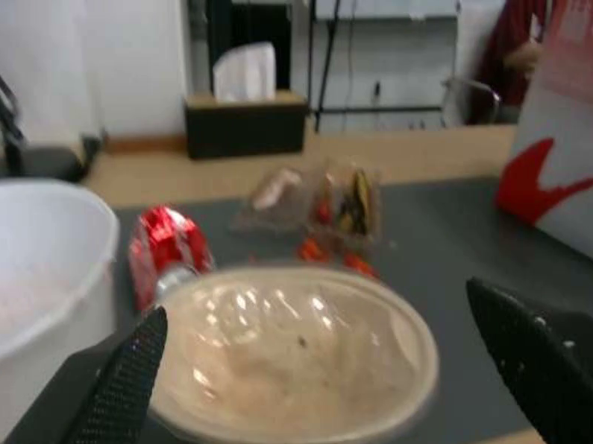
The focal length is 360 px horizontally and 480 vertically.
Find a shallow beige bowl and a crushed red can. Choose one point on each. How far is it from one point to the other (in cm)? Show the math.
Shallow beige bowl: pixel (292, 372), depth ≈ 28.9 cm
Crushed red can: pixel (165, 249), depth ≈ 39.5 cm
Gap in the image plane ≈ 15.7 cm
Depth gap = 39.5 − 28.9 = 10.6 cm
Distance = √(gap in the image plane² + depth gap²) = √(15.7² + 10.6²) = 18.9 cm
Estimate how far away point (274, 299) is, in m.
0.294
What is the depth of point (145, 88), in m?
0.673
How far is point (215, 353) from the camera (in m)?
0.277
